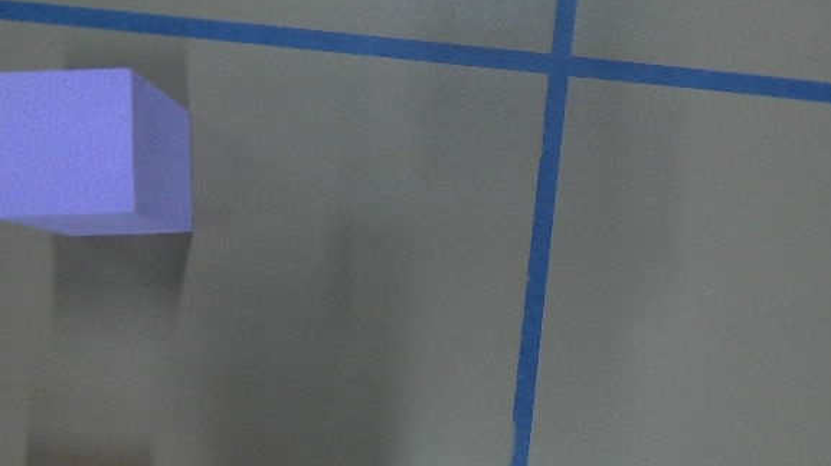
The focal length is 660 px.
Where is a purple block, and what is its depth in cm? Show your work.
Pixel: (94, 141)
Endpoints: (96, 69), (96, 233)
Apparent size = 233 − 69 = 164 px
Actual size ≈ 7.4 cm
Depth = focal length × actual size ÷ apparent size = 660 × 7.4 ÷ 164 = 29.8 cm
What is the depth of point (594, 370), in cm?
33.5
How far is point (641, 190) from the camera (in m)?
0.335
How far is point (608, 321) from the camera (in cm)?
33.5
